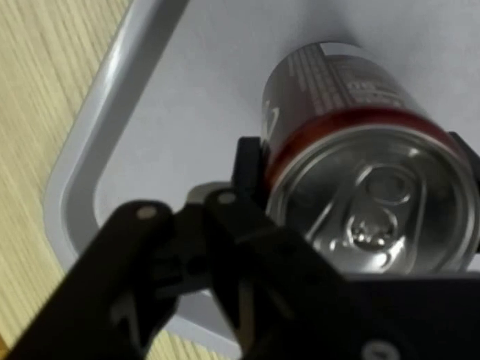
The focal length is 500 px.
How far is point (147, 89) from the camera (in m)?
0.239
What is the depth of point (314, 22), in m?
0.225
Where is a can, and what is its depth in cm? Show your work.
Position in the image: (371, 182)
Edge pixels: (266, 162), (463, 153)
Size in pixels = √((463 − 266)² + (162 − 153)²) = 197 px
Real size ≈ 5.2 cm
Distance from the camera = focal length × real size ÷ size in pixels = 500 × 5.2 ÷ 197 = 13.2 cm
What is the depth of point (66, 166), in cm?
23.8
